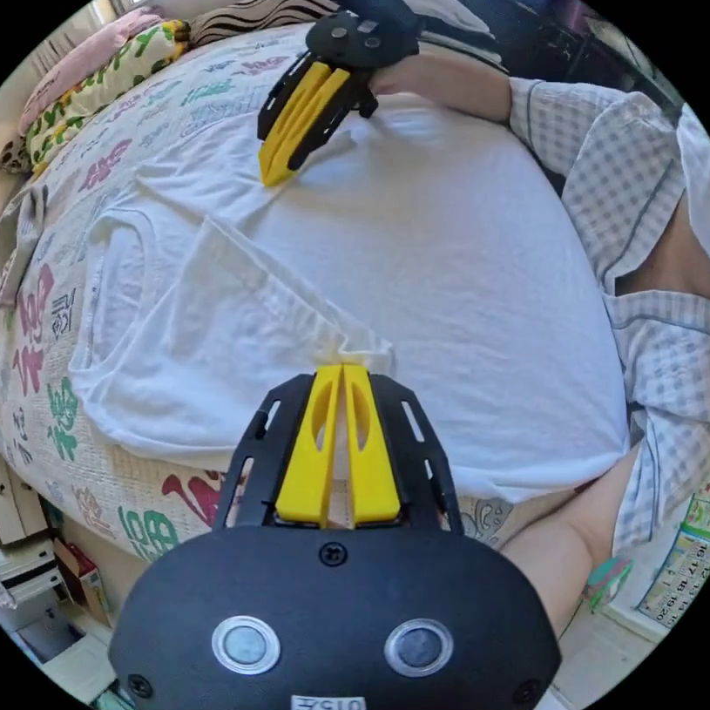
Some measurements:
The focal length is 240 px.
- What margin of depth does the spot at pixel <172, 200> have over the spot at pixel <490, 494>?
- 43mm
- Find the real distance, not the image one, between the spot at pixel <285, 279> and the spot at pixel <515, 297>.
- 208mm
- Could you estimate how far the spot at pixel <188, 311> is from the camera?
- 184mm
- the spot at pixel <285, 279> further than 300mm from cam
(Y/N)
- N
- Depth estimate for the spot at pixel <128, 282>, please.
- 183mm
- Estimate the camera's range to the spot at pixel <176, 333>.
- 184mm
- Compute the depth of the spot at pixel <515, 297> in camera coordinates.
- 197mm
